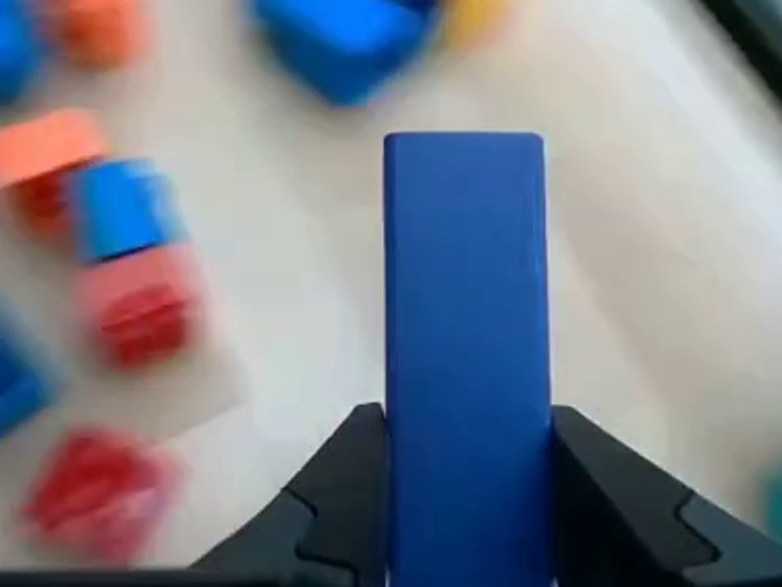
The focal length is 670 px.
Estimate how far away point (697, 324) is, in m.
0.28
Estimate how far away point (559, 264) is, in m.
0.27
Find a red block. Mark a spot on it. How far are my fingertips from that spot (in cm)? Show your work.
Where the fingertips would meet: at (468, 431), depth ≈ 10.9 cm
Red block: at (102, 492), depth ≈ 18.4 cm
Ahead = object depth - fingertip depth = 18.4 - 10.9 = 7.5 cm
Right of the fingertips ≈ -9.3 cm
Down from the fingertips ≈ 3.0 cm
Distance = sqrt(ahead^2 + right^2 + down^2) = sqrt(7.5^2 + (-9.3)^2 + 3.0^2) = 12.3 cm
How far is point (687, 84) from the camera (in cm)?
33.1
